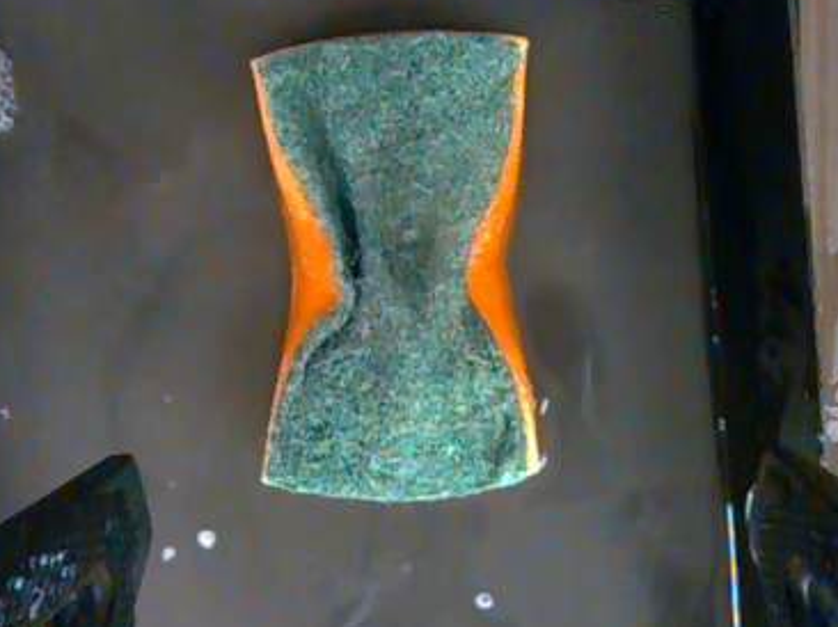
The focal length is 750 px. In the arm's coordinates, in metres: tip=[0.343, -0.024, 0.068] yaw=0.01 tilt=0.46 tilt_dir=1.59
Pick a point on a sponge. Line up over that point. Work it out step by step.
Sponge: at (404, 264)
Going straight down, the gripper lands at: (451, 408)
Gap right in the picture ~ -0.010 m
Gap up in the picture ~ 0.027 m
Picture right, in the arm's axes = (cos(yaw), sin(yaw)) = (cos(0.01), sin(0.01)) = (1.000, 0.010)
Picture up, in the arm's axes = (-sin(yaw), cos(yaw)) = (-0.010, 1.000)
Move = gap right * picture right + gap up * picture up = -0.010 * (1.000, 0.010) + 0.027 * (-0.010, 1.000) = (-0.010, 0.027) m
Target = tip + move = (0.343, -0.024) + (-0.010, 0.027) = (0.333, 0.003) m
Length of the move = sqrt((-0.010)**2 + 0.027**2) = 0.029 m
Lined up to begin with (within 0.02 m)? 0.029 >= 0.02, so no
